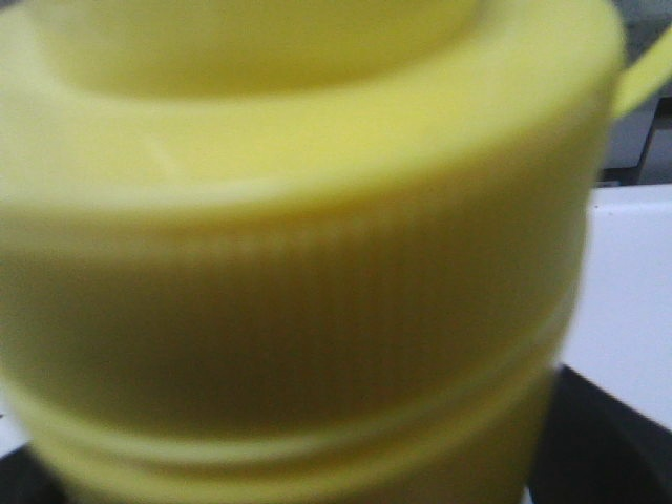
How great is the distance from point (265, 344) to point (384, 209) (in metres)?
0.061

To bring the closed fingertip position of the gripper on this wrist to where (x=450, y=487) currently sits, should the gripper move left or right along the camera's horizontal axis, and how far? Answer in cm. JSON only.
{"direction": "right", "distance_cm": 3.2}

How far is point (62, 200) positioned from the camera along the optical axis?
0.185 m

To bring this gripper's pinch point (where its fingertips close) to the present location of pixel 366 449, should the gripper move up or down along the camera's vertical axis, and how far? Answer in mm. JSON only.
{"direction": "down", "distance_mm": 35}

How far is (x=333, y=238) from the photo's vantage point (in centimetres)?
17.1

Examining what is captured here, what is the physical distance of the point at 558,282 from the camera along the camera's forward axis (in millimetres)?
229

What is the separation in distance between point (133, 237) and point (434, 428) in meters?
0.120

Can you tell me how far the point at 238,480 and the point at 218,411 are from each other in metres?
0.018

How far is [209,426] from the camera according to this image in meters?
0.129

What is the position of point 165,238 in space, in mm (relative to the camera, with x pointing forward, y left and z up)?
(172, 55, 0)

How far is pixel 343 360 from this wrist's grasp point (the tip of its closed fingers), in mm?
46

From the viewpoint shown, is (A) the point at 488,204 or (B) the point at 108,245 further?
(A) the point at 488,204

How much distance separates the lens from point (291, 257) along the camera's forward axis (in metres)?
0.167

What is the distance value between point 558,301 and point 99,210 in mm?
191

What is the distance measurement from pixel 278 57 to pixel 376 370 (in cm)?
12.7

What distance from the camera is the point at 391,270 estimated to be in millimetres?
172

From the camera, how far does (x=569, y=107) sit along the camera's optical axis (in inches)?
8.62

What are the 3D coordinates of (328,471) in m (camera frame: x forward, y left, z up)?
(0.159, 0.001, -0.071)

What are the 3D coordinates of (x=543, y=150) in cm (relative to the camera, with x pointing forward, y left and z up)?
(21.0, -8.5, 3.6)

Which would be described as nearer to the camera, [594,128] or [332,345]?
[332,345]

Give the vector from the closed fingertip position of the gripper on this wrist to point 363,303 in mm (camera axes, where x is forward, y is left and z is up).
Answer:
(49, -7, 11)

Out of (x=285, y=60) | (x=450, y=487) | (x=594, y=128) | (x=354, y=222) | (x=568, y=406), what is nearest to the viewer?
(x=568, y=406)

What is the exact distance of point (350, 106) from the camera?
0.209 meters

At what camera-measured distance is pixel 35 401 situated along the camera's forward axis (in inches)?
7.43

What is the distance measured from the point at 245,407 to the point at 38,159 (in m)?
0.132

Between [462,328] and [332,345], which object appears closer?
[332,345]

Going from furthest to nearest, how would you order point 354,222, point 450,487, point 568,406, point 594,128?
point 594,128 > point 354,222 > point 450,487 > point 568,406
